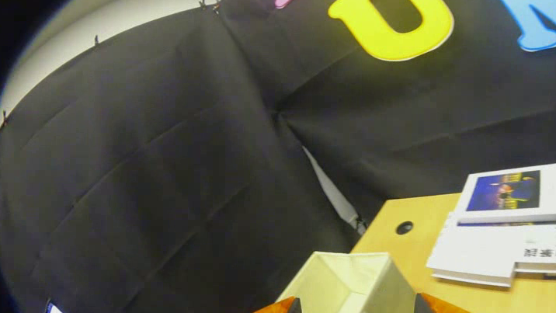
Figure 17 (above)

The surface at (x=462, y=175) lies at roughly 0.60m from the camera.
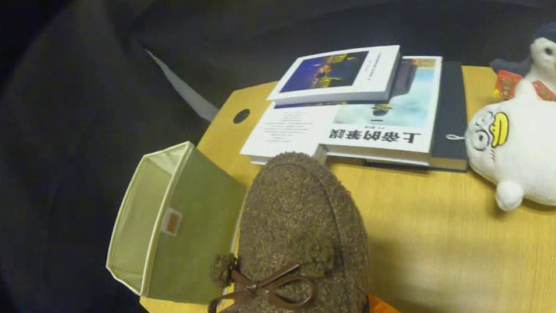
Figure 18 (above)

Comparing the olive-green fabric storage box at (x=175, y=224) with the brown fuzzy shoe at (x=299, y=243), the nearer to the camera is the brown fuzzy shoe.
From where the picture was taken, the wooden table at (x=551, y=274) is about 0.14m away.
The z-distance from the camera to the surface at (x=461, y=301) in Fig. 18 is 0.19m.
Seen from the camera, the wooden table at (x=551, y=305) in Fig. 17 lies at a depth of 0.14m.
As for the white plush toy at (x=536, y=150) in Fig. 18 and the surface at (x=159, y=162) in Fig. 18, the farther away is the surface at (x=159, y=162) in Fig. 18.
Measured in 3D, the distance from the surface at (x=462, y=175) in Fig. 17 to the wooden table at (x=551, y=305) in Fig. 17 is 0.52m.
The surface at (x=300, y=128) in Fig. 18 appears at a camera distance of 0.43m.
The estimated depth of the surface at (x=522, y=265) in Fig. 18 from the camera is 0.17m.
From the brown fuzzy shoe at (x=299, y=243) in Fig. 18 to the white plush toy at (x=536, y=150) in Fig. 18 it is 0.27m.
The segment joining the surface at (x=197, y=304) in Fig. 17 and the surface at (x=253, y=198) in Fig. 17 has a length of 0.54m.
